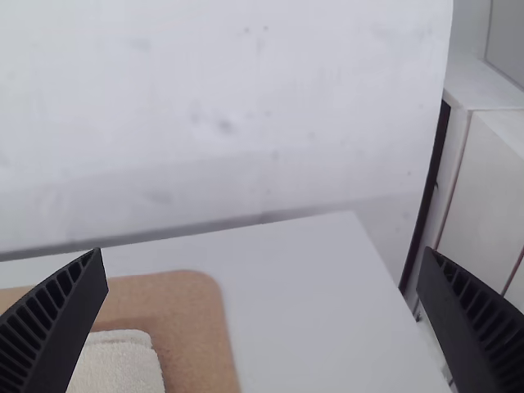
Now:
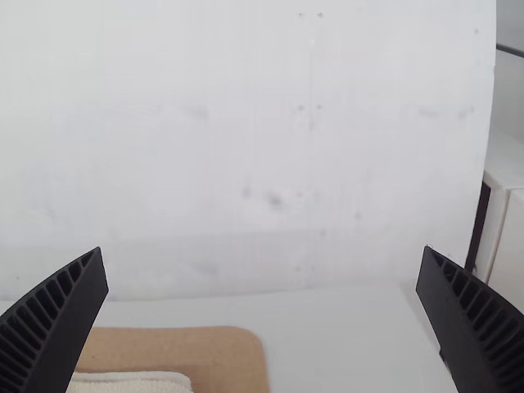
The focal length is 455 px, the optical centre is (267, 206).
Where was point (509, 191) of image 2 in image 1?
[471, 112]
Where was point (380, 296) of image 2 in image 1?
[337, 228]
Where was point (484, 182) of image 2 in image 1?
[443, 101]
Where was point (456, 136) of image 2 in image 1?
[413, 55]
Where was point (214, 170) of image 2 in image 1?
[161, 100]
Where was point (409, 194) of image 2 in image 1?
[365, 113]
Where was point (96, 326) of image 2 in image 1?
hidden
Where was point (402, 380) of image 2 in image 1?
[364, 323]
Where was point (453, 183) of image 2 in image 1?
[410, 102]
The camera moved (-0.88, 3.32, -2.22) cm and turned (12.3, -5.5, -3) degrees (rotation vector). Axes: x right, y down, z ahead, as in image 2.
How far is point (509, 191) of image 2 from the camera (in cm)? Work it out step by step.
Same point in image 1: (471, 112)
Lens distortion: too large to triangulate
Depth by eye ≈ 71.0 cm
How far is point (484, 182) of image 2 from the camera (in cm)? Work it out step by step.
Same point in image 1: (443, 101)
Lens distortion: too large to triangulate
Depth by eye ≈ 78.8 cm
